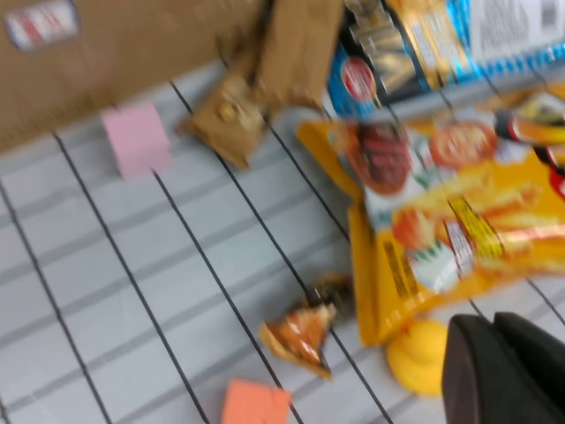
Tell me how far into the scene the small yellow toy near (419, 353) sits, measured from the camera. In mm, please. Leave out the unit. 324
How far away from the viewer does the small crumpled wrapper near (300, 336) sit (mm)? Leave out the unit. 319
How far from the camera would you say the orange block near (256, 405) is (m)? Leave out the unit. 0.308
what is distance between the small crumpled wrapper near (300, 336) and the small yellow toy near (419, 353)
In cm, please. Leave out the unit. 7.3
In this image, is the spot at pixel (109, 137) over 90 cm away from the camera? no
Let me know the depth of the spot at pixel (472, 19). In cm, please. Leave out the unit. 43.7
